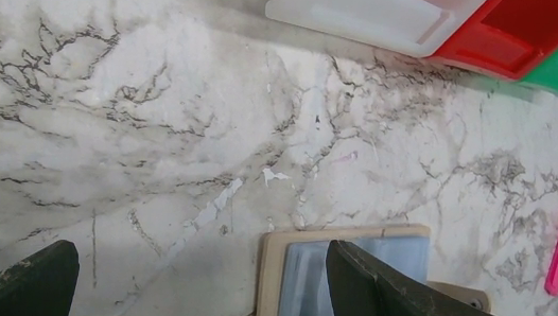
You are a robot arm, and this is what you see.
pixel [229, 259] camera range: 221 millimeters.
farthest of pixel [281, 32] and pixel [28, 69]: Pixel [281, 32].
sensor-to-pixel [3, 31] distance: 152 millimeters.
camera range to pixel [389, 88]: 306 millimeters.
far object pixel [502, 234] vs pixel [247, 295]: Pixel [502, 234].
